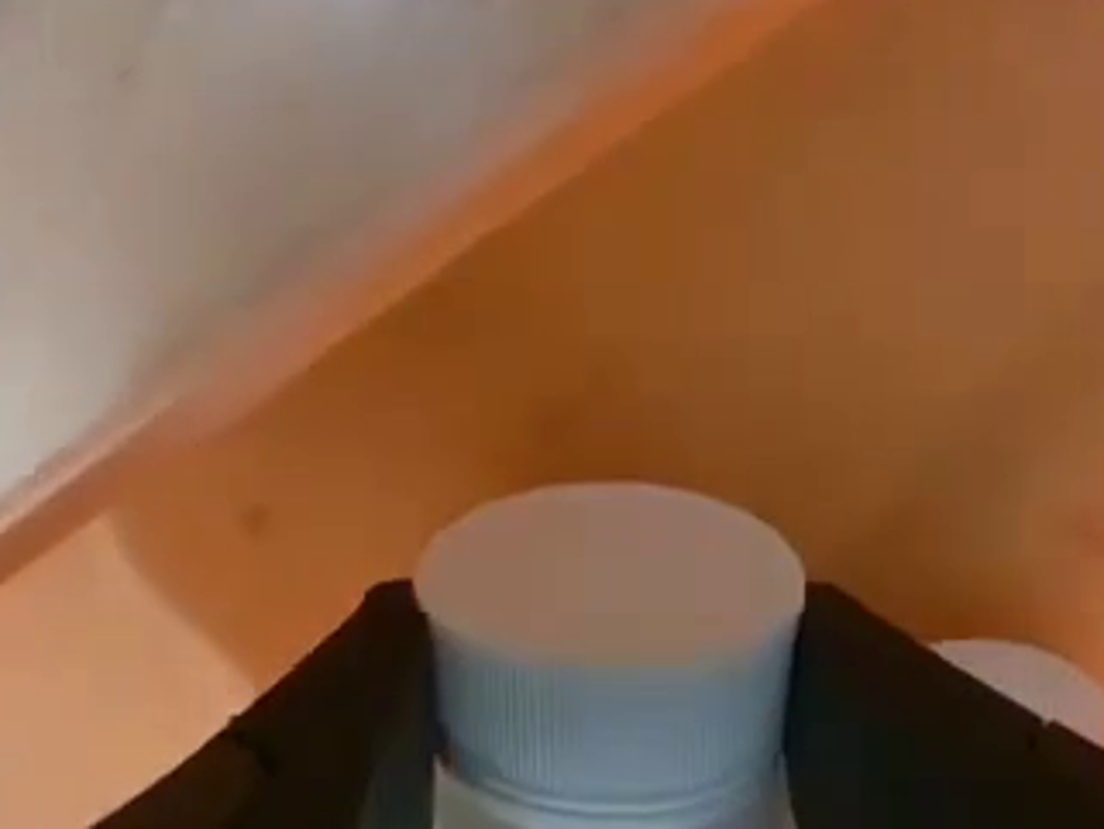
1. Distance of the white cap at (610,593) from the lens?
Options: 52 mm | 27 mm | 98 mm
98 mm
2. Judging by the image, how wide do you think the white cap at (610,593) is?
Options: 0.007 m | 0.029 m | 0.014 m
0.029 m
